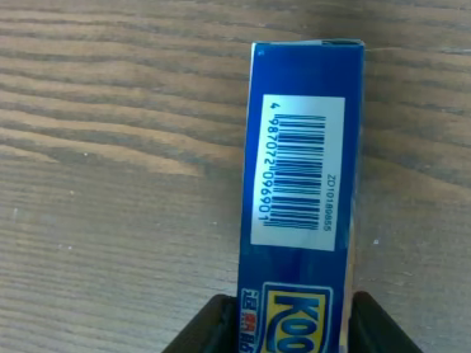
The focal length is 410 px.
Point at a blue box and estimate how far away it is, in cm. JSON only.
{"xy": [302, 133], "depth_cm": 8.4}
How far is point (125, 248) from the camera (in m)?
0.198
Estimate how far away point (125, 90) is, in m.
0.212
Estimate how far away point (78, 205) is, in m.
0.203
